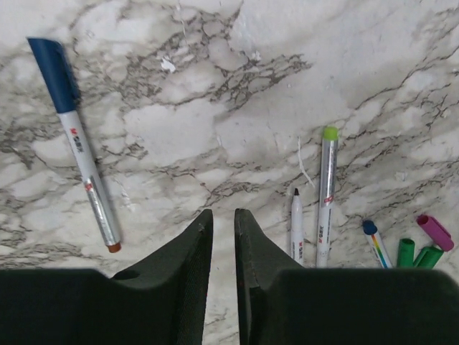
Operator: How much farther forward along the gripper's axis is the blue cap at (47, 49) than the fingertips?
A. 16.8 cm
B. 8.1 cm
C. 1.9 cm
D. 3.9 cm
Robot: B
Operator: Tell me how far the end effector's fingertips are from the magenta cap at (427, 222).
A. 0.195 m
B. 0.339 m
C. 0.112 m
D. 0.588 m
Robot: A
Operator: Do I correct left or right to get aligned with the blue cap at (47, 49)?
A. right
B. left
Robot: B
